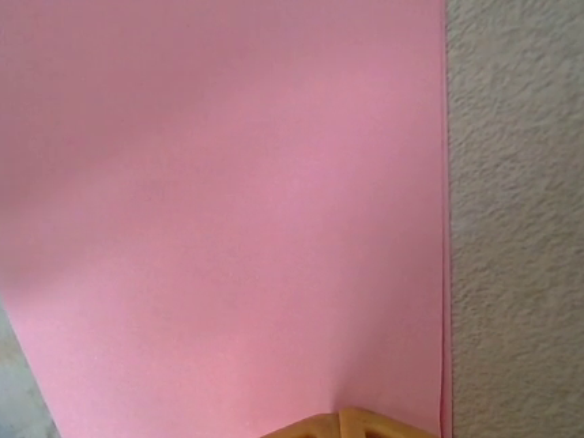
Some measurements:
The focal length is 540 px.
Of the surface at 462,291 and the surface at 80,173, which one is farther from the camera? The surface at 80,173.
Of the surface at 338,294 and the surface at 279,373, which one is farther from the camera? The surface at 279,373.
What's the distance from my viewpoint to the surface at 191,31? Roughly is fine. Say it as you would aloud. Eighty-three millimetres.
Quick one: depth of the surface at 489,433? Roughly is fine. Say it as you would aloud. Sixty-seven millimetres.
